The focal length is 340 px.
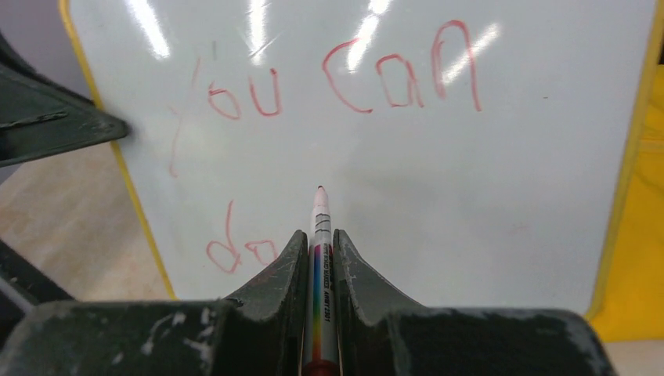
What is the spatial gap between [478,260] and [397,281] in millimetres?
61

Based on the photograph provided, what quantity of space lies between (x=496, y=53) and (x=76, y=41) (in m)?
0.272

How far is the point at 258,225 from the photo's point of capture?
0.867 ft

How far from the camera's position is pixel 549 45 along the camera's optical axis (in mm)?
182

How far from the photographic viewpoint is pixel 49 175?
509mm

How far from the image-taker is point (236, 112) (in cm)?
23.0

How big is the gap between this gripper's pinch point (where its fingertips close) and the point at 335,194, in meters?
0.094

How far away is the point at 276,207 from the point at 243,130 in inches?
2.39

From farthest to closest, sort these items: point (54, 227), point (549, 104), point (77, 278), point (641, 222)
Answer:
point (54, 227)
point (77, 278)
point (641, 222)
point (549, 104)

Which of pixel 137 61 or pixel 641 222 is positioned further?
pixel 641 222

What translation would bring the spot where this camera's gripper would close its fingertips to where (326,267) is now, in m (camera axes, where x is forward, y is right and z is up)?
(-0.028, 0.002, -0.007)

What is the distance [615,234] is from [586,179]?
0.045 meters

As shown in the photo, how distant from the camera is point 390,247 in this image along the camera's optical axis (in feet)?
0.820

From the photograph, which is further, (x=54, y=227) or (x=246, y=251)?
(x=54, y=227)

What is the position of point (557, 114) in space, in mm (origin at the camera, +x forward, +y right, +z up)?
(194, 130, 44)

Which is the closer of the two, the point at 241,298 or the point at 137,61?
the point at 241,298

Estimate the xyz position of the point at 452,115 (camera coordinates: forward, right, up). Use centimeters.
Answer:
(20.5, 7.3, 4.5)

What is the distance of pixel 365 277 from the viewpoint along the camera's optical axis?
9.2cm

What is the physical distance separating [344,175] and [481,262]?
11.6 cm

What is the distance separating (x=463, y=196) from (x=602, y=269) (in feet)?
0.354

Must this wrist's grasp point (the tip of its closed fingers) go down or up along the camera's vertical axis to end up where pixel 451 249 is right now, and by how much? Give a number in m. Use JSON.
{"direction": "down", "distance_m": 0.022}

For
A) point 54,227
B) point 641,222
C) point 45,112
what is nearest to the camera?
point 45,112

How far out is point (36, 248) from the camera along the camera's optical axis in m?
0.440

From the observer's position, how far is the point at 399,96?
8.15 inches

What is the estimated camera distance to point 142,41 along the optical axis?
222 millimetres

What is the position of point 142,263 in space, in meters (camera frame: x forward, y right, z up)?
(0.394, -0.223, -0.086)

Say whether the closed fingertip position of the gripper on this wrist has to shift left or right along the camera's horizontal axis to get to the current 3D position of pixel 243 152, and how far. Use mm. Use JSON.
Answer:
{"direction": "left", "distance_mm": 60}
